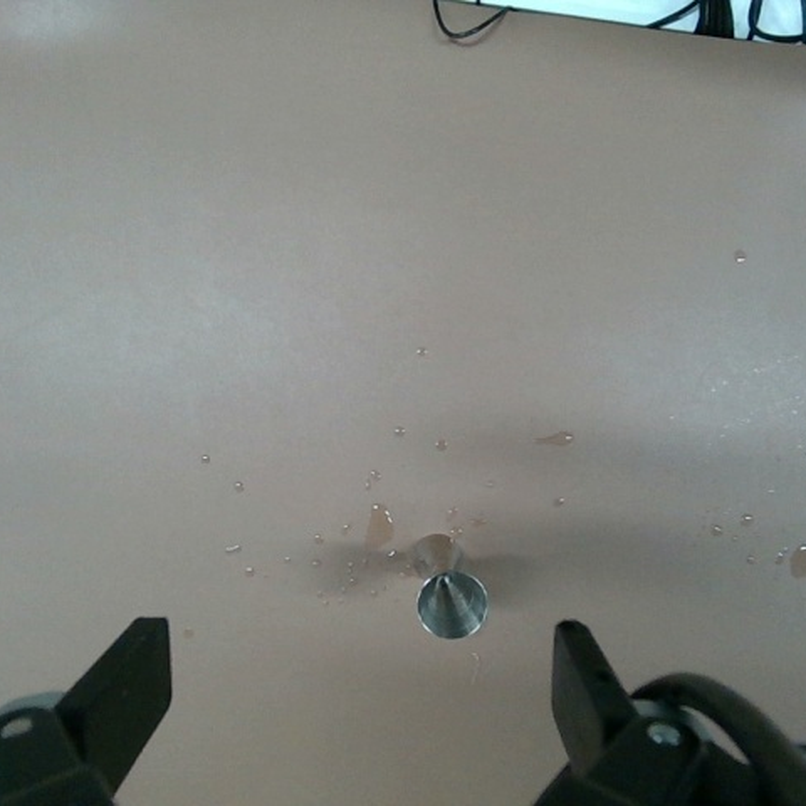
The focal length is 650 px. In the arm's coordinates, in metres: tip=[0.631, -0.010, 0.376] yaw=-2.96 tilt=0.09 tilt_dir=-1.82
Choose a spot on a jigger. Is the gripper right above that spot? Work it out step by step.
Jigger: at (450, 601)
Where the gripper would land: (375, 480)
Error right in the picture ≈ 0.050 m
Error up in the picture ≈ -0.072 m
Picture right, in the arm's axes = (cos(yaw), sin(yaw)) = (cos(-2.96), sin(-2.96)) = (-0.984, -0.181)
Picture up, in the arm's axes = (-sin(yaw), cos(yaw)) = (0.181, -0.984)
Move = error right * picture right + error up * picture up = 0.050 * (-0.984, -0.181) + (-0.072) * (0.181, -0.984) = (-0.062, 0.062) m
New position = tip + move = (0.631, -0.010) + (-0.062, 0.062) = (0.569, 0.052) m
Distance to move = sqrt((-0.062)^2 + 0.062^2) = 0.088 m
Lined up (within 0.02 m)? 0.088 >= 0.02, so no
